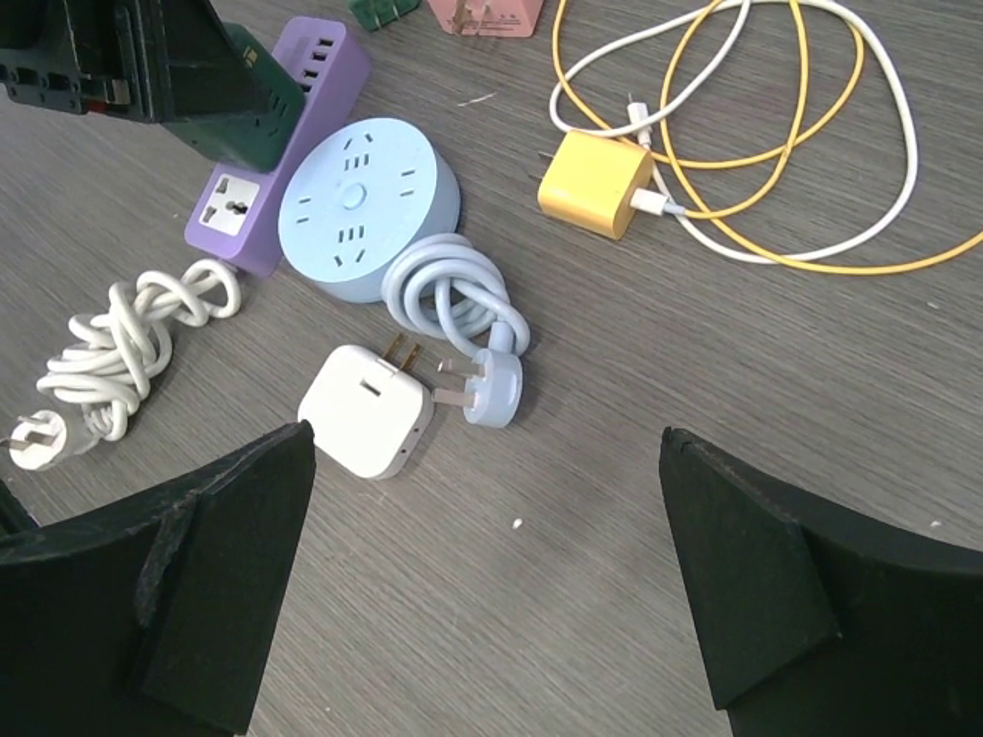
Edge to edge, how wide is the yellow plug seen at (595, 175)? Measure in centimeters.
4.4 centimeters
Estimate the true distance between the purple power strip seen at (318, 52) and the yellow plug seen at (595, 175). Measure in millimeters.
196 millimeters
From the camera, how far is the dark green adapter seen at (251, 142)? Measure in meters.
0.326 meters
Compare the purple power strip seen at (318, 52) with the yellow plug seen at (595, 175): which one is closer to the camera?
The yellow plug
